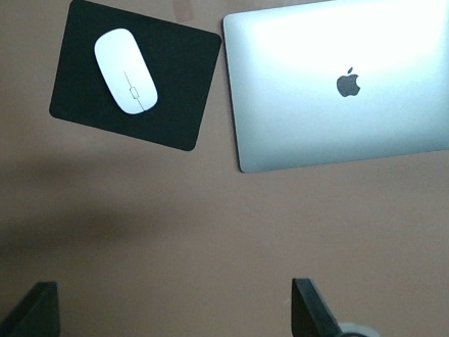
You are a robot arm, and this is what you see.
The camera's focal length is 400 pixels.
The silver laptop at 349,79 within 0.3 m of the fingers' ends?
=> nope
